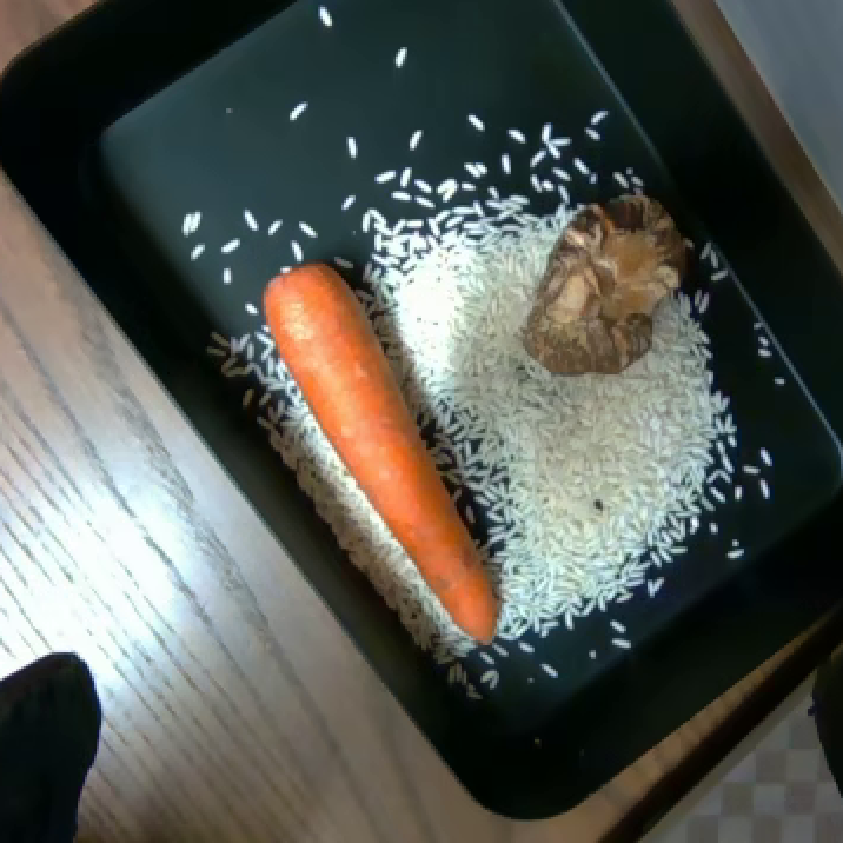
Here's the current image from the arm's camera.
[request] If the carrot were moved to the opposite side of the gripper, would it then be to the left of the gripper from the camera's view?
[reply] No
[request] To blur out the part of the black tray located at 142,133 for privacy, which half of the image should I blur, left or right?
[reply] Left
